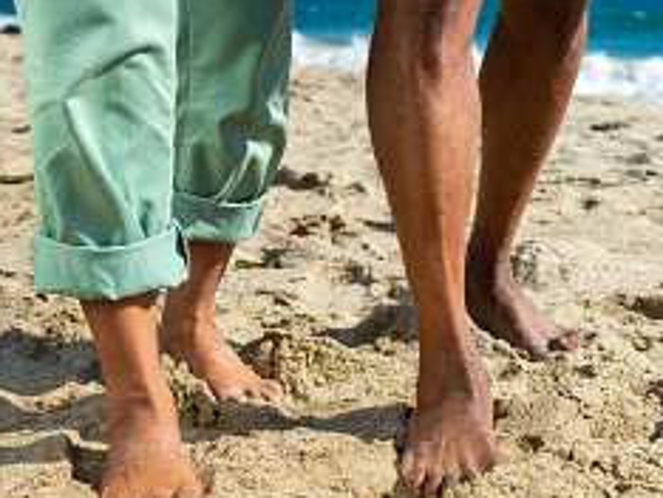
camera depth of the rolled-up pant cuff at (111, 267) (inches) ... 66.7
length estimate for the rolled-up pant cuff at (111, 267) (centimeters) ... 17.5
